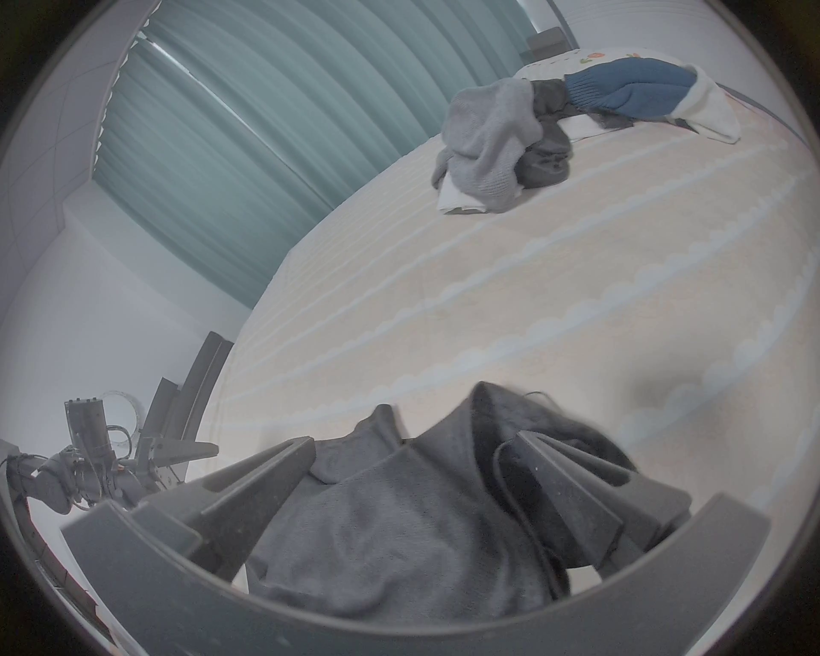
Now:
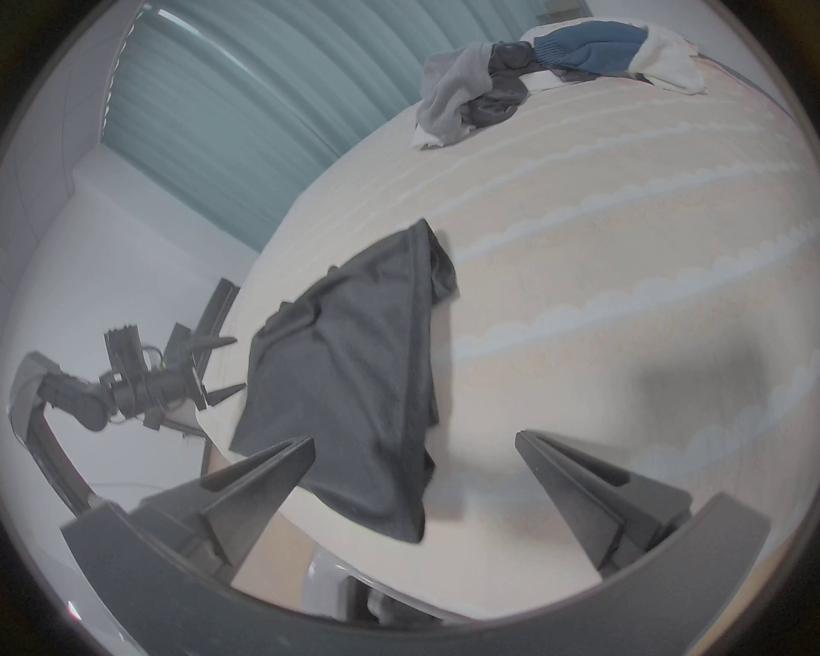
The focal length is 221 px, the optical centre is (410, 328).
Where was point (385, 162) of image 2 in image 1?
[397, 225]
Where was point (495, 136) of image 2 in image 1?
[567, 206]
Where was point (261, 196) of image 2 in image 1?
[251, 249]
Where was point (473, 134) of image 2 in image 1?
[525, 198]
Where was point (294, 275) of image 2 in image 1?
[292, 376]
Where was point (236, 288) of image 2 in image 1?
[226, 345]
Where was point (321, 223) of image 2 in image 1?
[322, 300]
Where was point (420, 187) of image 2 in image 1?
[476, 280]
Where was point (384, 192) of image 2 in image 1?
[412, 276]
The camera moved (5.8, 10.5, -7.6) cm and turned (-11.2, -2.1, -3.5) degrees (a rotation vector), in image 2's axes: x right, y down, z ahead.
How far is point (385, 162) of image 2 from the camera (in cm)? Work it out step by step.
Match in image 1: (397, 225)
Lens distortion: too large to triangulate
Depth ≈ 41.4 cm
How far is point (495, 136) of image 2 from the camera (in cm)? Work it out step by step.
Match in image 1: (567, 206)
Lens distortion: too large to triangulate
Depth ≈ 21.6 cm
